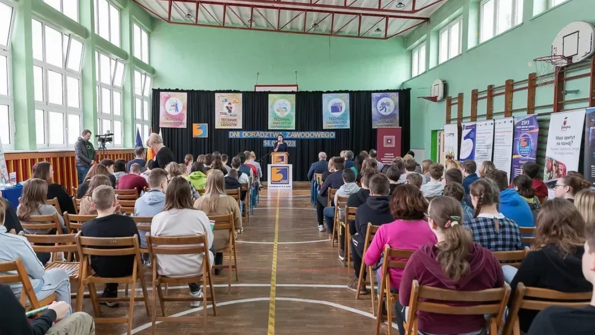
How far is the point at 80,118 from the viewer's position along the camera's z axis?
978cm

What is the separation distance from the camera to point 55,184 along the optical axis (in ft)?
13.8

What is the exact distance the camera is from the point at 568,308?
117 cm

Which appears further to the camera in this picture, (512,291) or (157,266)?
(157,266)

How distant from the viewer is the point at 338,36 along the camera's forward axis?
14156 mm

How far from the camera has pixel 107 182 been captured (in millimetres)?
4033

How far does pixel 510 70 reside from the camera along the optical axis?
7963mm

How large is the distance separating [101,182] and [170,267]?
166 centimetres

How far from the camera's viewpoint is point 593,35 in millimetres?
5641

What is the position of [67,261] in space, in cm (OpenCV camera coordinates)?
(-225, 92, 360)

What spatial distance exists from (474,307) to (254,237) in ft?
14.2

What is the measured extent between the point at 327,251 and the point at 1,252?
368 centimetres

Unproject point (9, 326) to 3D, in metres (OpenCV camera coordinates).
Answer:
(-1.13, 0.63, 1.44)

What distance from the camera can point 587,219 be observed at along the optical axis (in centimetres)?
237

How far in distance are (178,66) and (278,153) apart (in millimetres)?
5794

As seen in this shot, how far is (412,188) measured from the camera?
2.73m

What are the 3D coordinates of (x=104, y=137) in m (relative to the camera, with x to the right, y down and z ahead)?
(-4.76, -0.74, 9.08)

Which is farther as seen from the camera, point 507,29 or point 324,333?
point 507,29

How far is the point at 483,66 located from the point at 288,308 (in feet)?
26.8

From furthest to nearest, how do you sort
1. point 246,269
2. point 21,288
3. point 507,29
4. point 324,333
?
point 507,29 → point 246,269 → point 324,333 → point 21,288

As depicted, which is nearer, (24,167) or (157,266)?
(157,266)

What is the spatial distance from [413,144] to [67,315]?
13165mm

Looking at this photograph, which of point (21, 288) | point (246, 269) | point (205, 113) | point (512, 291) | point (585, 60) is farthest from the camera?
point (205, 113)
